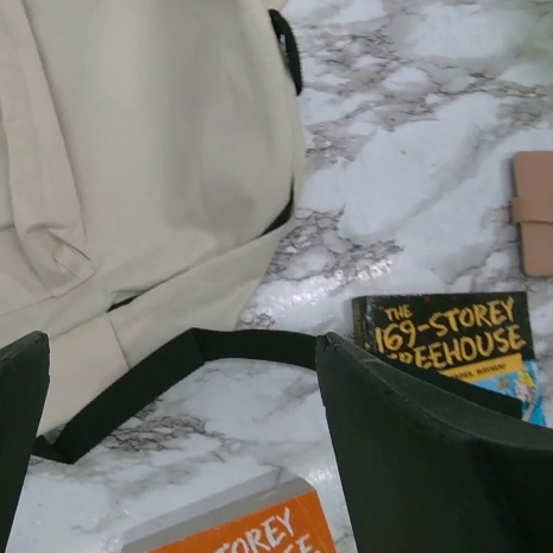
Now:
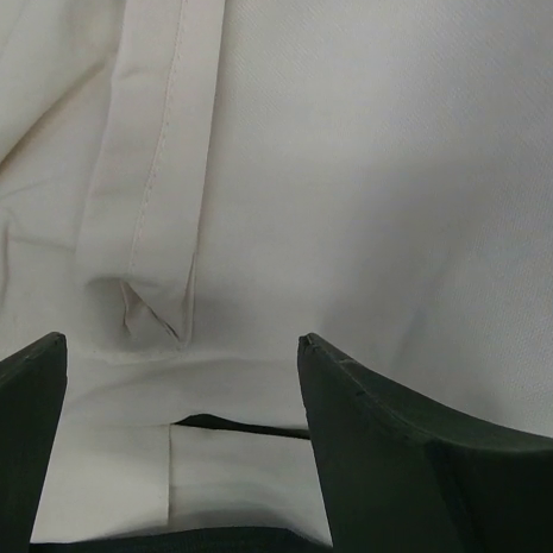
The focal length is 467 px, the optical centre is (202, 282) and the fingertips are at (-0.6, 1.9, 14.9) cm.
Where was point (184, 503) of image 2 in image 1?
[133, 353]
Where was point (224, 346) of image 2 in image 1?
[119, 256]
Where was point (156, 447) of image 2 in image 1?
[104, 329]
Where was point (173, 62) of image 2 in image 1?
[31, 113]
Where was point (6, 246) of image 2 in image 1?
out of view
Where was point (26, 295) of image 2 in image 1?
out of view
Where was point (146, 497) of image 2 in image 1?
[111, 360]
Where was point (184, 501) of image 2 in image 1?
[132, 352]
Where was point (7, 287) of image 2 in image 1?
out of view
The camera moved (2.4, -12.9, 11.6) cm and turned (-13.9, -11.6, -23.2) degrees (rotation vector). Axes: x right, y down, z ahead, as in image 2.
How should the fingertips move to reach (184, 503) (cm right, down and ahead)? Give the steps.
Same point in image 1: (133, 353)
Lens distortion: small
Corrected for the turn = (133, 353) rotated by (13.9, 11.6, 23.2) degrees = (227, 228)
Disparity in y = 228 - 503 = -275 px
Pixels from centre = 228 - 282 = -54 px
Depth = (focal length × move down - pixels from centre × move ahead) / disparity = (467 × (-12.9) - (-54) × 11.6) / (-275) = (-6024.3 - (-626.4)) / (-275) = -5397.9 / (-275) = 19.6 cm
Right of the camera = (x - centre x) × depth / focal length = (184 - 202) × 19.6 / 467 = -0.8 cm
Down from the camera = (y - centre y) × depth / focal length = (503 - 282) × 19.6 / 467 = 9.3 cm
Offset = (right, down, depth) - fingertips = (-0.8, 9.3, 19.6) - (-0.6, 1.9, 14.9) = (-0.2, 7.4, 4.7) cm
Between the fingers? no
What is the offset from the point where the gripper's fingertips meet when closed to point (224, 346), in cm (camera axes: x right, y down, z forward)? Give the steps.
Same point in image 1: (119, 256)
Lens distortion: small
Corrected for the turn = (119, 256) rotated by (13.9, 11.6, 23.2) degrees = (252, 129)
Disparity in y = 129 - 346 = -217 px
Pixels from centre = 129 - 282 = -153 px
Depth = (focal length × move down - pixels from centre × move ahead) / disparity = (467 × (-12.9) - (-153) × 11.6) / (-217) = (-6024.3 - (-1774.8)) / (-217) = -4249.5 / (-217) = 19.6 cm
Right of the camera = (x - centre x) × depth / focal length = (224 - 202) × 19.6 / 467 = 0.9 cm
Down from the camera = (y - centre y) × depth / focal length = (346 - 282) × 19.6 / 467 = 2.7 cm
Offset = (right, down, depth) - fingertips = (0.9, 2.7, 19.6) - (-0.6, 1.9, 14.9) = (1.5, 0.8, 4.7) cm
Between the fingers? no
